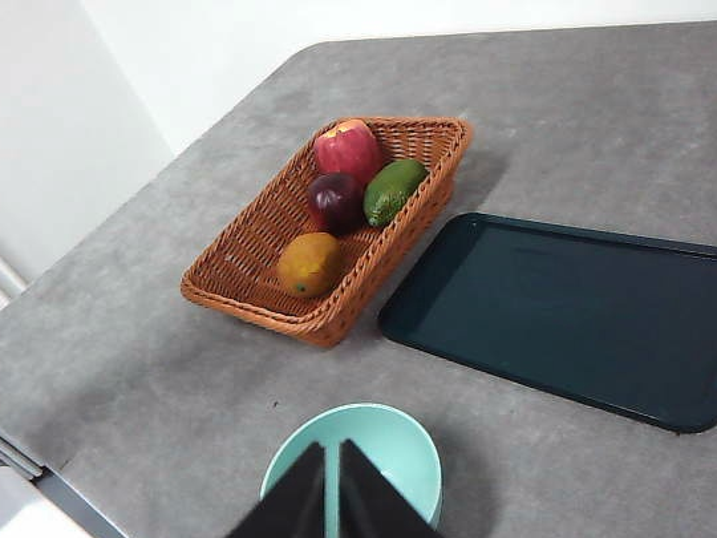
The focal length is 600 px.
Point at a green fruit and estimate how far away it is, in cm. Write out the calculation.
Pixel: (396, 193)
Edge pixels: (366, 218), (415, 161)
Span in pixels = sqrt((415 - 366)^2 + (218 - 161)^2) = 75 px
True span ≈ 7.4 cm
Distance = focal length * true span / span in pixels = 600 * 7.4 / 75 = 59.2 cm
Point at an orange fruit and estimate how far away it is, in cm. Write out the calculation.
Pixel: (310, 263)
Edge pixels: (308, 233), (308, 298)
Span in pixels = 298 - 233 = 65 px
True span ≈ 6.2 cm
Distance = focal length * true span / span in pixels = 600 * 6.2 / 65 = 57.2 cm
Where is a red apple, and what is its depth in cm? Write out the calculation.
Pixel: (347, 148)
Edge pixels: (322, 174), (375, 136)
Span in pixels = sqrt((375 - 322)^2 + (174 - 136)^2) = 65 px
True span ≈ 6.8 cm
Distance = focal length * true span / span in pixels = 600 * 6.8 / 65 = 62.8 cm
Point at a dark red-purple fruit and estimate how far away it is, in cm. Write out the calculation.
Pixel: (337, 203)
Edge pixels: (308, 204), (361, 204)
Span in pixels = 361 - 308 = 53 px
True span ≈ 5.3 cm
Distance = focal length * true span / span in pixels = 600 * 5.3 / 53 = 60.0 cm
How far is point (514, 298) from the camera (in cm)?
49.7
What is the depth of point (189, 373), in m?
0.58
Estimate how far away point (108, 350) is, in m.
0.65
